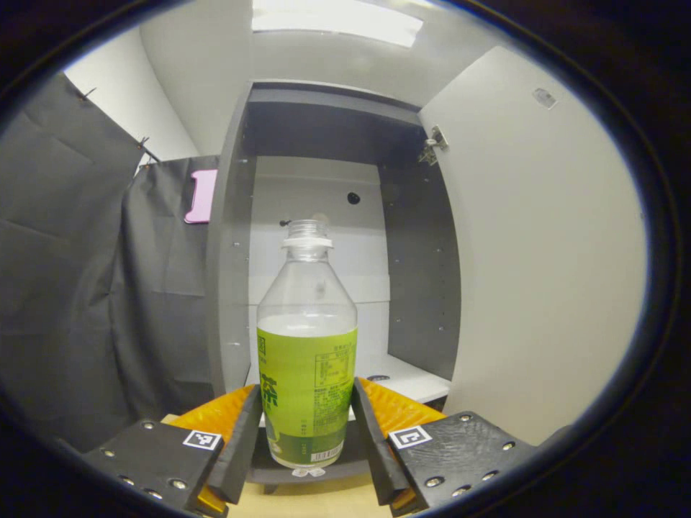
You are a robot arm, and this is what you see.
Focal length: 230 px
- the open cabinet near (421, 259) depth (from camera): 47.4 cm
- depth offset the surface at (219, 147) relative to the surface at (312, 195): 179.2 cm
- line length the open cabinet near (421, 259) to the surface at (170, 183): 122.1 cm
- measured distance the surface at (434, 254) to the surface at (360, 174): 38.5 cm
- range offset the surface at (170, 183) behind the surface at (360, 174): 21.9 cm
